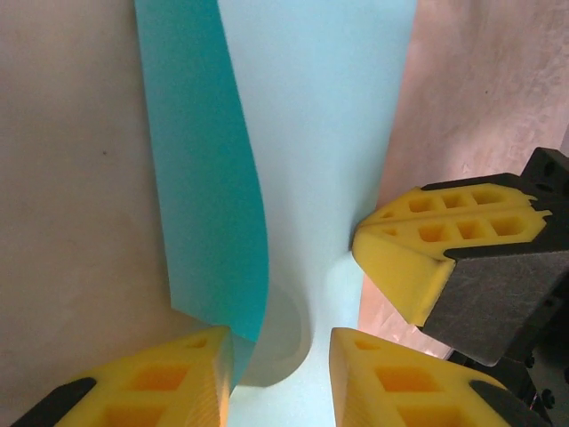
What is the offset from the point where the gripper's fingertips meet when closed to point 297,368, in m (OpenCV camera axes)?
(0.007, 0.029, 0.051)

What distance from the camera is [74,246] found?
0.07 metres

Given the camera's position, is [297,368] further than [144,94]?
Yes

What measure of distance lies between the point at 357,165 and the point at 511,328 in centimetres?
7.8

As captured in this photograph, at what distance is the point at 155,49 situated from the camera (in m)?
0.07

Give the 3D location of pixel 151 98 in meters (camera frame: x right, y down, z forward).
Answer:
(-0.025, -0.023, 0.068)

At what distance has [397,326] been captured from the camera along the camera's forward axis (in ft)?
0.73

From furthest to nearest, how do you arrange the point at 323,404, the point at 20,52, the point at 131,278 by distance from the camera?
the point at 323,404, the point at 131,278, the point at 20,52

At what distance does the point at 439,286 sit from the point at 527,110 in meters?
0.27

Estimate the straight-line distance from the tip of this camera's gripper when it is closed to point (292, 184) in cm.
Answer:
4.6

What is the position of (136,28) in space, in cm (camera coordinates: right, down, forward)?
(-2.6, -3.5, 6.4)

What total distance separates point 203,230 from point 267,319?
0.05 meters

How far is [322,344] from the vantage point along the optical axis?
6.07 inches

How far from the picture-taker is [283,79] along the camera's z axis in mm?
92

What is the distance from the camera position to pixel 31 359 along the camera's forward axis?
0.07 m

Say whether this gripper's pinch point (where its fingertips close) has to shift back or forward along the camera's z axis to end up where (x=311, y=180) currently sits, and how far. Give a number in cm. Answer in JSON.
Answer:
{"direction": "forward", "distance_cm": 2.0}

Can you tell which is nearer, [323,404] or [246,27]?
[246,27]

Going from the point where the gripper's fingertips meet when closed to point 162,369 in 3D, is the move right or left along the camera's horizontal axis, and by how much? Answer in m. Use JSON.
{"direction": "left", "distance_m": 0.025}

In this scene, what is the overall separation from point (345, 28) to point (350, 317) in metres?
0.12

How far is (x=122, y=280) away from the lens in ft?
0.25

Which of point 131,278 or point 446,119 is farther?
point 446,119

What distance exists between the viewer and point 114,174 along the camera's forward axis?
0.226 ft

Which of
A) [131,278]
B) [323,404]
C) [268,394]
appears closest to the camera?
[131,278]

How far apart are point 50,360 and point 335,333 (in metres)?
0.06

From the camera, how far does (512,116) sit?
10.66 inches

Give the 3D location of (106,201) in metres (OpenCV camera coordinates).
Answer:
(-0.034, -0.003, 0.069)
